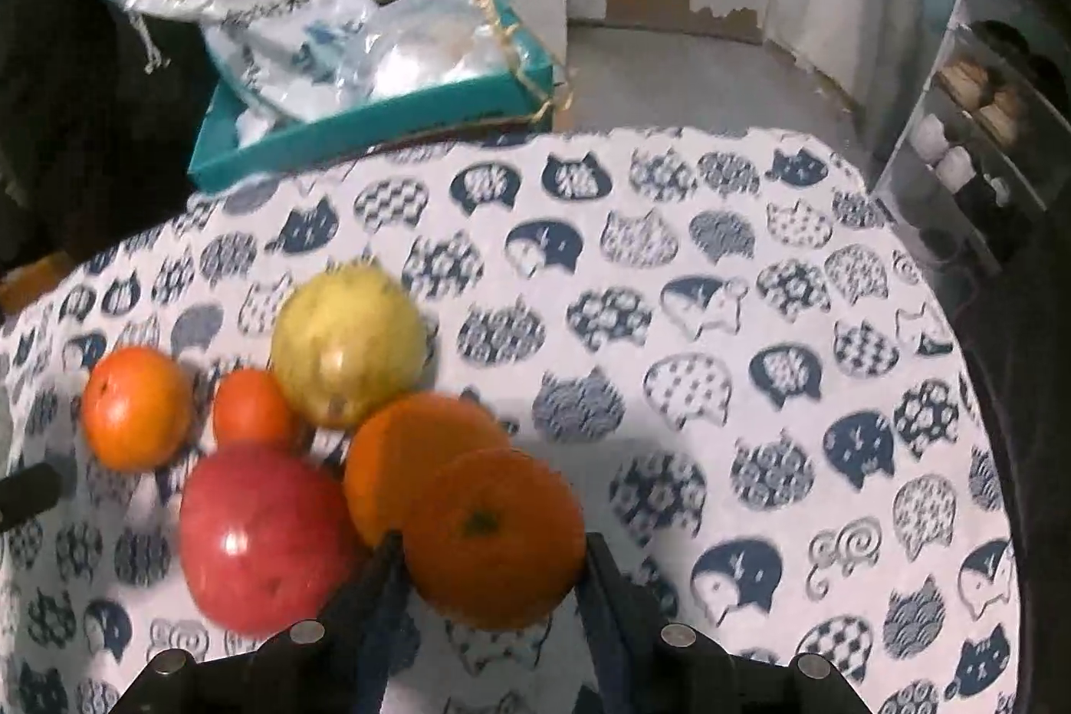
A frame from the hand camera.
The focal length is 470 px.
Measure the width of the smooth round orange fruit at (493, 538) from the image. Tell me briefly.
Close to 3.9 centimetres.
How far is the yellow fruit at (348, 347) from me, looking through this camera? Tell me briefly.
Estimated at 15.6 centimetres.
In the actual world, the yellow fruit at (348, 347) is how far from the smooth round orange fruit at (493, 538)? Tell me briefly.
9.4 centimetres or so.
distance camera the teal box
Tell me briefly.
Roughly 34.1 centimetres.
